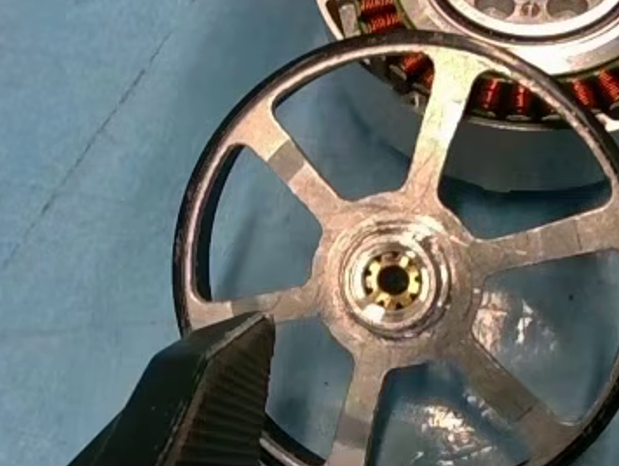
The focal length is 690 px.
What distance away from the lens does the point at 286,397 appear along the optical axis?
0.471ft

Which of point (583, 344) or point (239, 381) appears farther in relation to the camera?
point (583, 344)

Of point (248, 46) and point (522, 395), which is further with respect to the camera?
point (248, 46)

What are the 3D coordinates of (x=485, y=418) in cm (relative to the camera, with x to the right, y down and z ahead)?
(3.5, 3.7, 13.3)

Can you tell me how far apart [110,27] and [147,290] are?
0.080m

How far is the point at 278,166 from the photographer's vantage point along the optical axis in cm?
12.2

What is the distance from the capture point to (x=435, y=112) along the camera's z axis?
120mm

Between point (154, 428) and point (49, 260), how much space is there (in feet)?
0.344

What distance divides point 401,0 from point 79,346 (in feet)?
0.335

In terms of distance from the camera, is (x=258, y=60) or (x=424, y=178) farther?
(x=258, y=60)

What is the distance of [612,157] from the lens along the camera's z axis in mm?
111

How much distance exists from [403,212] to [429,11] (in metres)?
0.050

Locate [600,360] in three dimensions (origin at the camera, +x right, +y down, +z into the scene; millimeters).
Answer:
(59, 26, 132)

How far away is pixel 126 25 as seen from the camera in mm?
194

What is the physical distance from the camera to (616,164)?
11.0 cm

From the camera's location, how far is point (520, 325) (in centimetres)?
13.8

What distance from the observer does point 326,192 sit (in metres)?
0.119

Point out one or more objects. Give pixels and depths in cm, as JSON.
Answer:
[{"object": "spoked rotor", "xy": [417, 290], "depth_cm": 11.1}]
